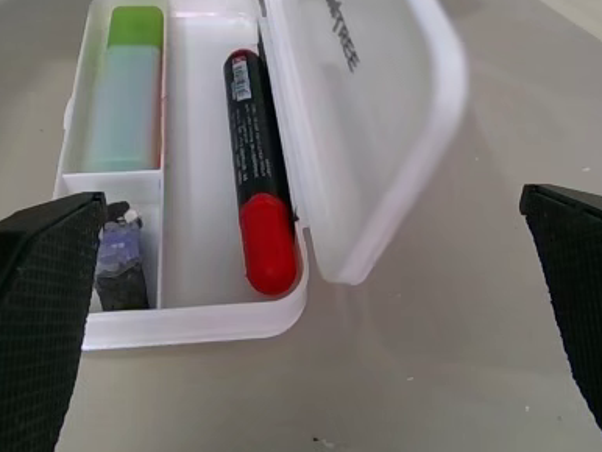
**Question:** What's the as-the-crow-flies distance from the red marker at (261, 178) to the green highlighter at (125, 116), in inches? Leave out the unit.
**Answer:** 2.6

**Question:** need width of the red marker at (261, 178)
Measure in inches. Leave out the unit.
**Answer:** 0.8

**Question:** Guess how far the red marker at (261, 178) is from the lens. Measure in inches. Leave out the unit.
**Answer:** 9.7

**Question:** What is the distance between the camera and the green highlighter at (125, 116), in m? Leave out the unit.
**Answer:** 0.265

